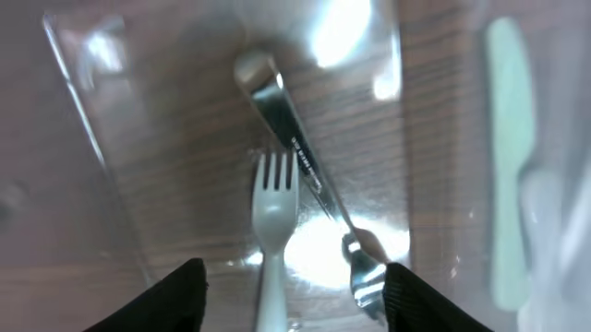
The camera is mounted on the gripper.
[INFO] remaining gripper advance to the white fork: 7.1 centimeters.
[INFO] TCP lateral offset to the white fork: Left: 1.1 centimeters.
